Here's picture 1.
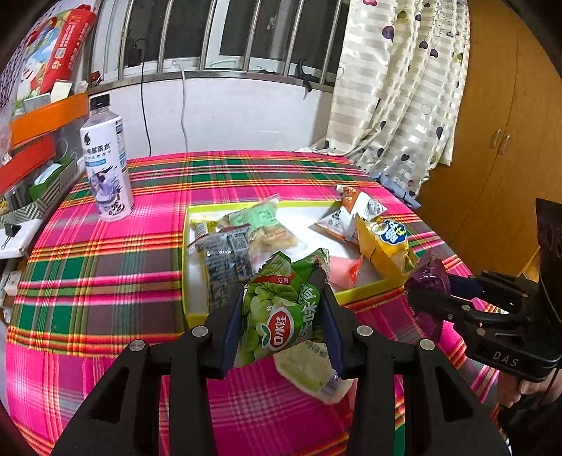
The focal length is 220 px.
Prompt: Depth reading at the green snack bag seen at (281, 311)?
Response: Somewhere near 9.5 centimetres.

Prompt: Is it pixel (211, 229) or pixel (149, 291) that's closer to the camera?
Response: The closer one is pixel (149, 291).

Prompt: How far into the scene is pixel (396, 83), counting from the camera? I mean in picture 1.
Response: Roughly 53.9 centimetres from the viewpoint.

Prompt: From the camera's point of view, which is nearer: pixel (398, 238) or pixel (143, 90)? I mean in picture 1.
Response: Pixel (398, 238) is in front.

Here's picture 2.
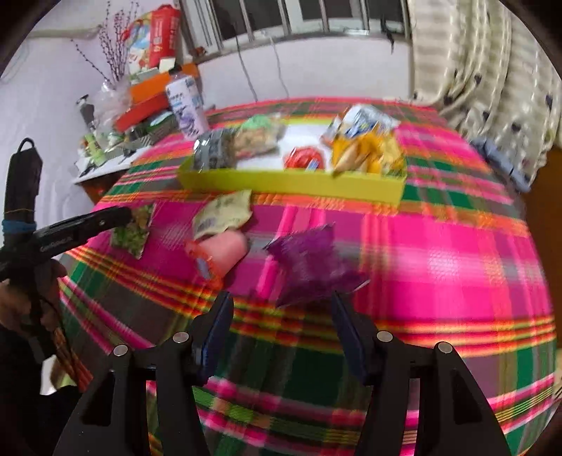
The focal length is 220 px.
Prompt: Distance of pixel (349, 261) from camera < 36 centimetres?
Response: Yep

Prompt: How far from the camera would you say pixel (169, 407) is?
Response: The depth is 4.0 centimetres.

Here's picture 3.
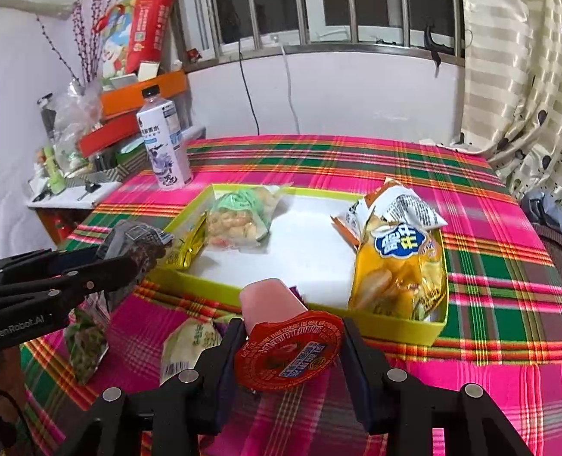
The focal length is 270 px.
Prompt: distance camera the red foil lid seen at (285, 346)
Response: Somewhere near 8.8 centimetres.

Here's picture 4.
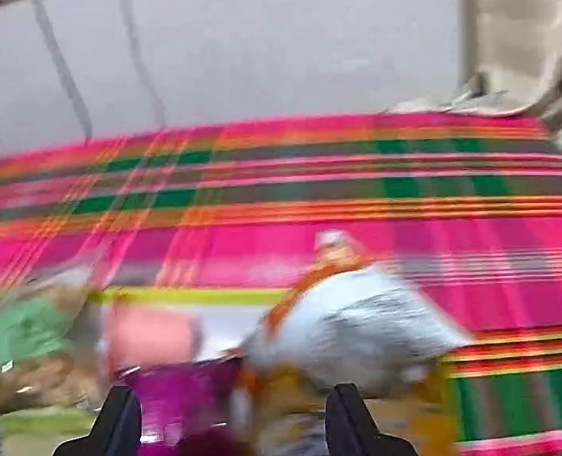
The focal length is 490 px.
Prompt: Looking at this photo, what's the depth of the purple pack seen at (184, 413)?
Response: Estimated at 17.8 centimetres.

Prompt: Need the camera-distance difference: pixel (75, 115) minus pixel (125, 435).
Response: It's 64.0 centimetres farther away.

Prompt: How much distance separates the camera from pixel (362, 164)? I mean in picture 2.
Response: About 19.4 centimetres from the camera.

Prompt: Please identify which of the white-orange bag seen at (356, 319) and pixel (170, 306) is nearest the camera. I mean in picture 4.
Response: Closer: the white-orange bag seen at (356, 319)

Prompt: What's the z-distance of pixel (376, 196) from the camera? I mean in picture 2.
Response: I'd estimate 19.7 centimetres.

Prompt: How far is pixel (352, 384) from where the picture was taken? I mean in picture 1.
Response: I'd say 13.8 centimetres.

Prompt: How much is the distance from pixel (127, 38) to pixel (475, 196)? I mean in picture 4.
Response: Roughly 54.7 centimetres.

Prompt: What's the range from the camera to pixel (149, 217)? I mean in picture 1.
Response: Roughly 27.8 centimetres.

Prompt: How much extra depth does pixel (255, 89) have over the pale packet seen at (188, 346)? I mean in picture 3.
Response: Pixel (255, 89) is 56.5 centimetres farther back.

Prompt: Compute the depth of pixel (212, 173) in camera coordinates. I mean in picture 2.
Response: I'd say 24.0 centimetres.

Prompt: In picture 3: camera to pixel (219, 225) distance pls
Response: Looks like 26.2 centimetres.

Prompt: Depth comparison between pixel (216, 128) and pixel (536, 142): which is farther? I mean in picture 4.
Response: Probably pixel (216, 128).

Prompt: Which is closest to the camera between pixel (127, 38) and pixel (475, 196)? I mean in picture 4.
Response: That's pixel (475, 196).

